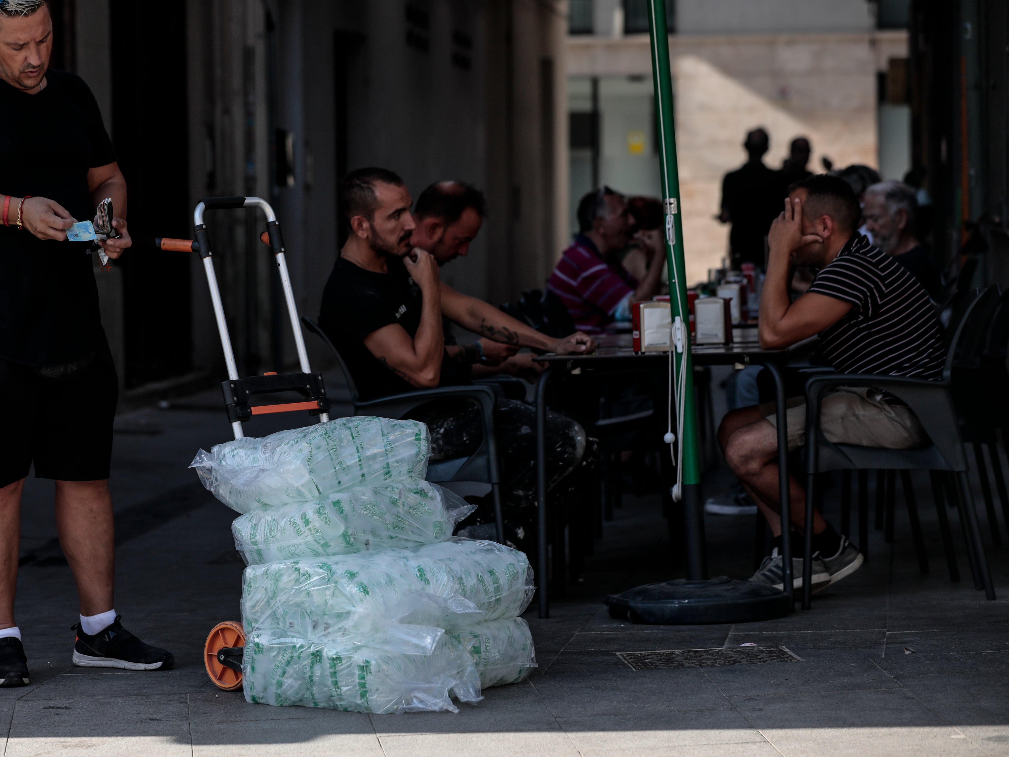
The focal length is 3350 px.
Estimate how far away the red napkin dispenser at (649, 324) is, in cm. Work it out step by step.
Edge pixels: (652, 300), (652, 352)
Real size ≈ 15.8 cm
Size in pixels = 352 − 300 = 52 px
Distance from the camera = focal length × real size ÷ size in pixels = 3350 × 15.8 ÷ 52 = 1017.9 cm
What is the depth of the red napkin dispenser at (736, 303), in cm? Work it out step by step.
Edge pixels: (734, 282), (734, 324)
Real size ≈ 17.4 cm
Size in pixels = 324 − 282 = 42 px
Distance from the camera = focal length × real size ÷ size in pixels = 3350 × 17.4 ÷ 42 = 1387.9 cm
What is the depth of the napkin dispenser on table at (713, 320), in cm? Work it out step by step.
Edge pixels: (713, 296), (713, 343)
Real size ≈ 15.4 cm
Size in pixels = 343 − 296 = 47 px
Distance from the camera = focal length × real size ÷ size in pixels = 3350 × 15.4 ÷ 47 = 1097.7 cm
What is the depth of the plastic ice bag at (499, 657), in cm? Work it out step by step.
Edge pixels: (453, 637), (524, 620)
Real size ≈ 17.8 cm
Size in pixels = √((524 − 453)² + (637 − 620)²) = 73 px
Distance from the camera = focal length × real size ÷ size in pixels = 3350 × 17.8 ÷ 73 = 816.8 cm
